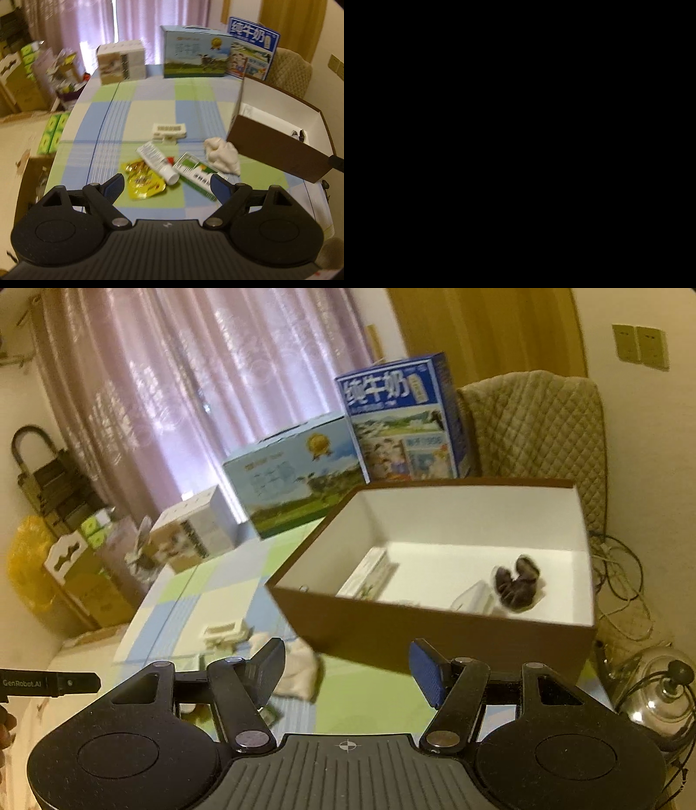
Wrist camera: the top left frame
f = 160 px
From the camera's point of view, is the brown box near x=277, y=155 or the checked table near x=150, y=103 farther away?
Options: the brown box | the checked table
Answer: the checked table
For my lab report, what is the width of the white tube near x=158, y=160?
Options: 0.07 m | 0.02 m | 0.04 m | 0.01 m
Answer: 0.04 m
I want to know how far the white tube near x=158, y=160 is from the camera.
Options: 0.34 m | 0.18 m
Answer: 0.34 m
